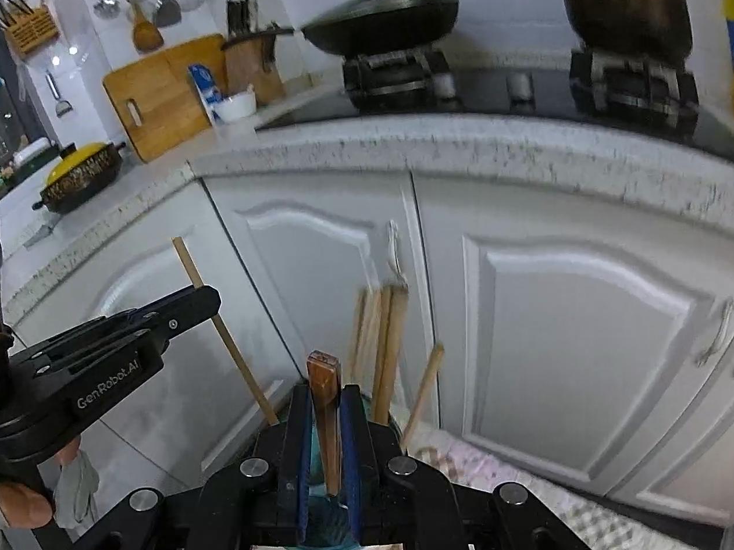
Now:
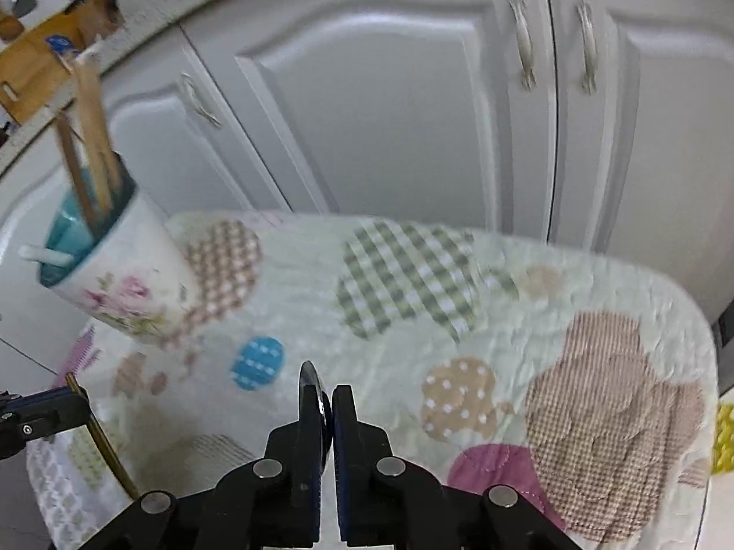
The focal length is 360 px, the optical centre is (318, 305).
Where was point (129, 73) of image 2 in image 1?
[317, 185]
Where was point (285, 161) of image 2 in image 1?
[457, 341]
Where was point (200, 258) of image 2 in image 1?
hidden
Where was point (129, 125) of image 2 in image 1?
[291, 233]
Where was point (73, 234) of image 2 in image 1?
hidden
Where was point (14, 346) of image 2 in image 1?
hidden
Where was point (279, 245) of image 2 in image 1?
hidden
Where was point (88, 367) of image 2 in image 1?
hidden
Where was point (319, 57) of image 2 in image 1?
[550, 280]
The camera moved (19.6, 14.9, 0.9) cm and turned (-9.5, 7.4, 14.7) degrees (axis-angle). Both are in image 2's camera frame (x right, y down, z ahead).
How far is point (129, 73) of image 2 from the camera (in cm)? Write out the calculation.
In image 1: (317, 185)
Lens distortion: too large to triangulate
Depth ~ 43.8 cm
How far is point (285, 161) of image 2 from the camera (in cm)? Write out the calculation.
In image 1: (457, 341)
Lens distortion: too large to triangulate
Depth ~ 53.9 cm
